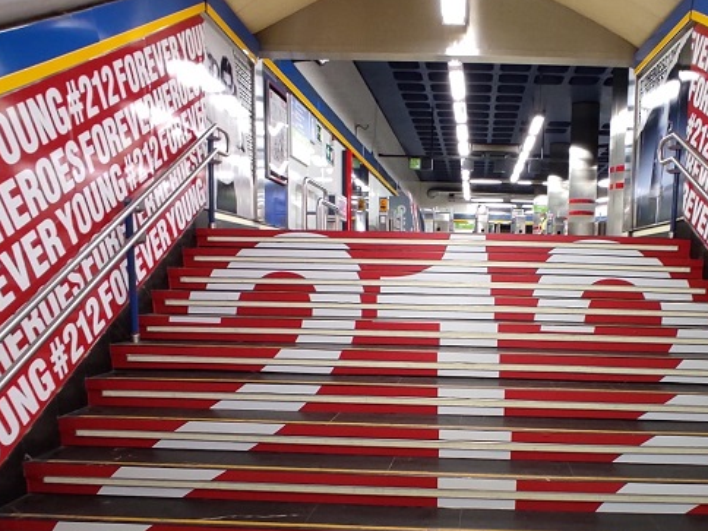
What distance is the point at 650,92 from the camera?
6.33 meters

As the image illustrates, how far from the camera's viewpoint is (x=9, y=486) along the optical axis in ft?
10.2

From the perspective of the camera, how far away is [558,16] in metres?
6.88

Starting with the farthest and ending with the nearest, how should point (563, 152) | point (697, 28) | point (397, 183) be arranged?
point (397, 183) → point (563, 152) → point (697, 28)

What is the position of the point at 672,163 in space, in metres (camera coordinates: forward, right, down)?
(5.07, 2.90, -0.94)

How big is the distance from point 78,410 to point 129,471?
748 millimetres

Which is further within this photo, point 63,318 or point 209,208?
point 209,208

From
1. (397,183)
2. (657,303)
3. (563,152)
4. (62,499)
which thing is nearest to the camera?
(62,499)

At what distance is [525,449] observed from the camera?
2.95 metres

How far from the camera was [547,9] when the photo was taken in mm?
6900

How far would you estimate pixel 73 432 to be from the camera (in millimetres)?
3485

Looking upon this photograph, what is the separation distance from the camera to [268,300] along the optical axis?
462 cm

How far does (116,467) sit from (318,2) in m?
5.84

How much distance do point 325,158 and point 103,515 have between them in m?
8.74

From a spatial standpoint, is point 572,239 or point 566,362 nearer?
point 566,362

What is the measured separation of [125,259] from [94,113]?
94 centimetres

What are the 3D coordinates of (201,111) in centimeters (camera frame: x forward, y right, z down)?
(601, -130, -134)

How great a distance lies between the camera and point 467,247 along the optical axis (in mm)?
5184

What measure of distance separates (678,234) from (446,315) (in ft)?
8.71

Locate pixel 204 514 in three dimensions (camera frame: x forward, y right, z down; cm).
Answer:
(282, -69, 119)

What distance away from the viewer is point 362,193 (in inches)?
613

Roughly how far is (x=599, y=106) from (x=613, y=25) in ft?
21.5
